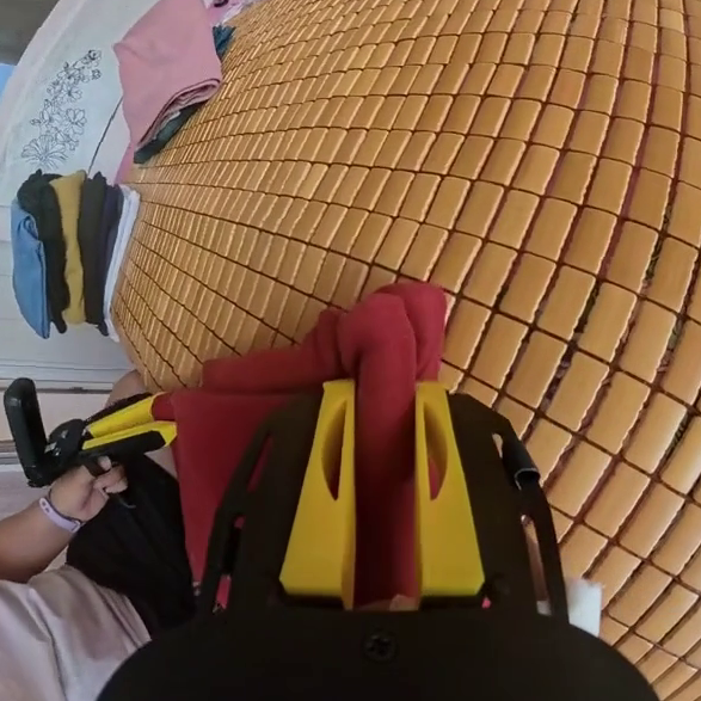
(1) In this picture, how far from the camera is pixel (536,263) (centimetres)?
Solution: 17.0 centimetres.
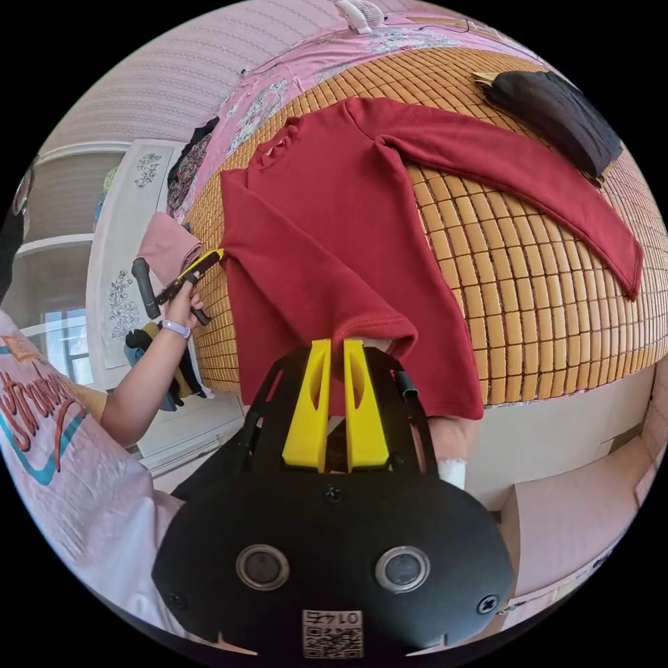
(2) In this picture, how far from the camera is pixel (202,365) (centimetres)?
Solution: 65.1 centimetres.
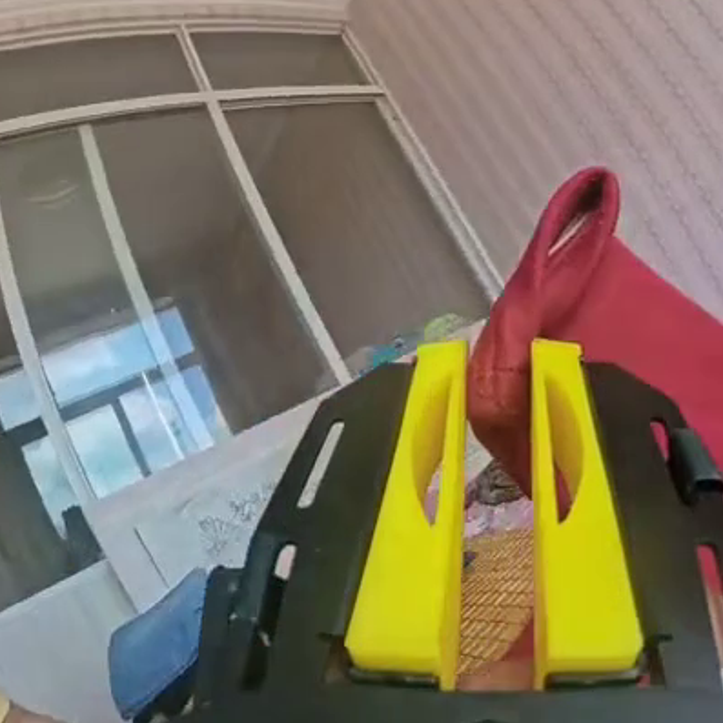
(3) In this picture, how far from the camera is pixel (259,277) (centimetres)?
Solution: 199.9 centimetres.
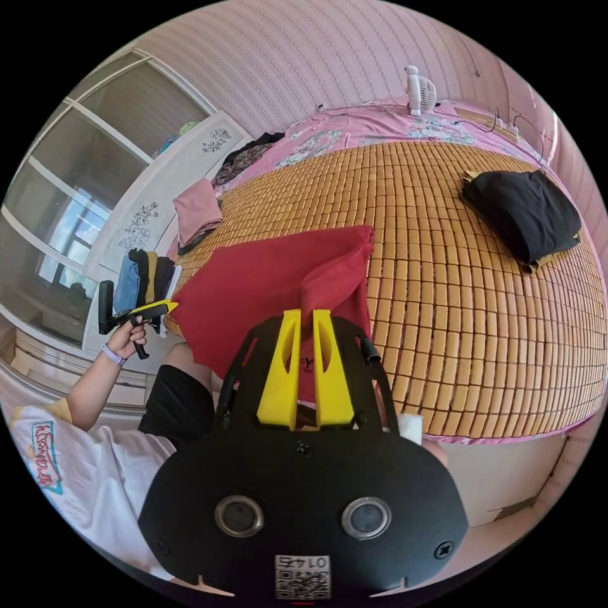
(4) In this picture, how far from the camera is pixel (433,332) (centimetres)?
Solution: 24.0 centimetres.
